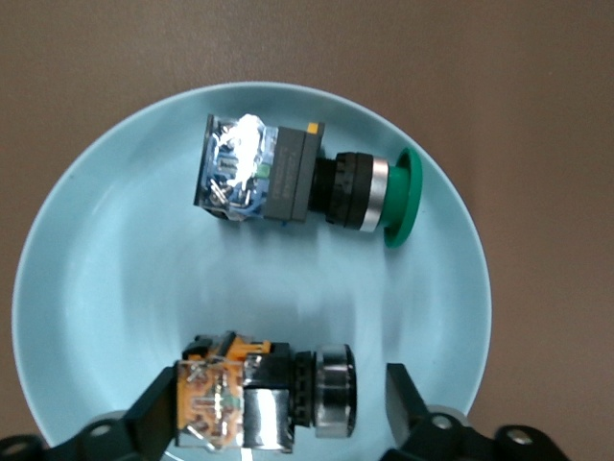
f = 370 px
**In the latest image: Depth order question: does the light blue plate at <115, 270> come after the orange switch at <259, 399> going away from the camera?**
yes

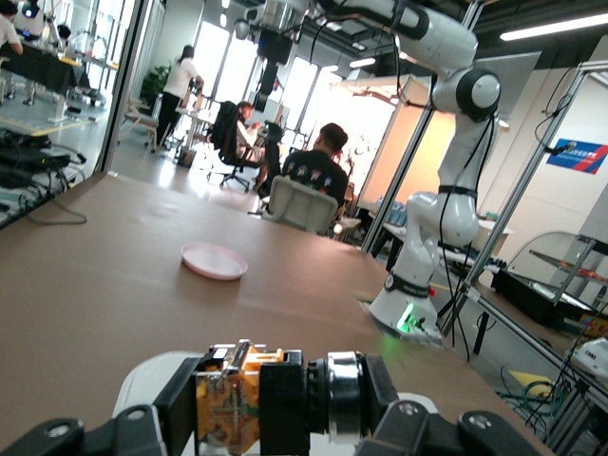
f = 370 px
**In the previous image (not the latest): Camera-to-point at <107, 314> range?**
Looking through the camera, the point at <107, 314> is about 6.1 in away.

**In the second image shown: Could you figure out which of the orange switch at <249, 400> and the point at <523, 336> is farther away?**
As for the orange switch at <249, 400> and the point at <523, 336>, the farther away is the point at <523, 336>.

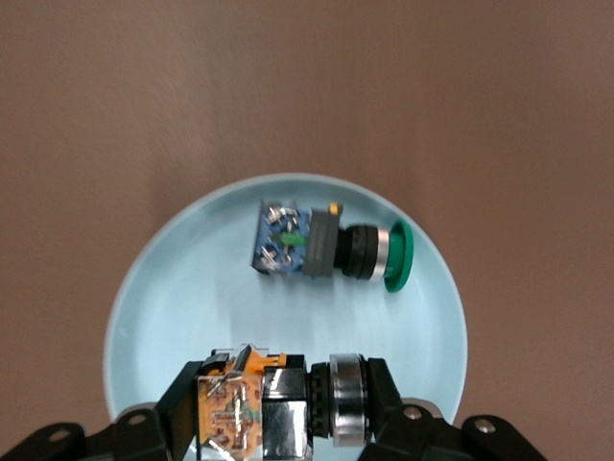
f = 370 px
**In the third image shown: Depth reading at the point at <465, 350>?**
The distance from the camera to the point at <465, 350> is 7.9 in.

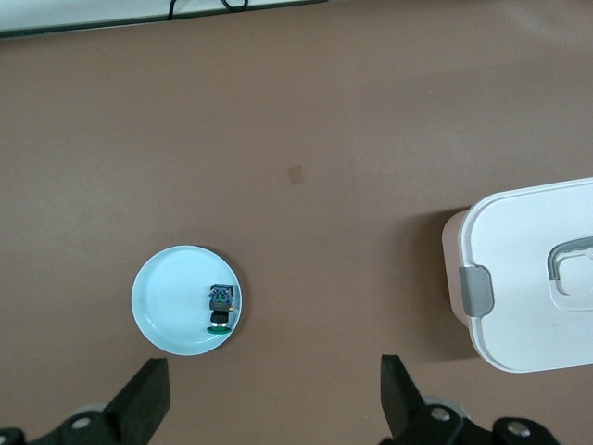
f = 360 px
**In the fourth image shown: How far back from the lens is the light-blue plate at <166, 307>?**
From where the picture was taken, the light-blue plate at <166, 307> is about 24.0 in away.

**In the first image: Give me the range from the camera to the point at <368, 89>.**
From the lens, the point at <368, 89> is about 6.3 in away.

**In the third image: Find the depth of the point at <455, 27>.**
Seen from the camera, the point at <455, 27> lies at a depth of 9.0 in.

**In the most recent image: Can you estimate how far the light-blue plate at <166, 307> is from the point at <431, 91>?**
The straight-line distance between the point at <431, 91> and the light-blue plate at <166, 307> is 22.7 in.

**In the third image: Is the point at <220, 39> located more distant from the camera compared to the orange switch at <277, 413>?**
yes

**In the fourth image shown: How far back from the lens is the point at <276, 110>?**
As far as I can tell, the point at <276, 110> is 23.6 in from the camera.

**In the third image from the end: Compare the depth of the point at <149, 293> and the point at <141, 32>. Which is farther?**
For the point at <149, 293> versus the point at <141, 32>, the deeper object is the point at <141, 32>.

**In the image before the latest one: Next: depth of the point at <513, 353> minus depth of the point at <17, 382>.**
Compared with the point at <17, 382>, the point at <513, 353> is farther from the lens by 1.5 in.

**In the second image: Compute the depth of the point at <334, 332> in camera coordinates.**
From where the picture was taken, the point at <334, 332> is about 36.0 in away.

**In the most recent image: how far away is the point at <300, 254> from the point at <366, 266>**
Going straight from the point at <366, 266> to the point at <300, 254> covers 4.4 in.

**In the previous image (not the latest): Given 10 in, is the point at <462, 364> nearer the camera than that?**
yes

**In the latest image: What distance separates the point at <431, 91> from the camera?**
The point at <431, 91> is at a depth of 23.5 in.

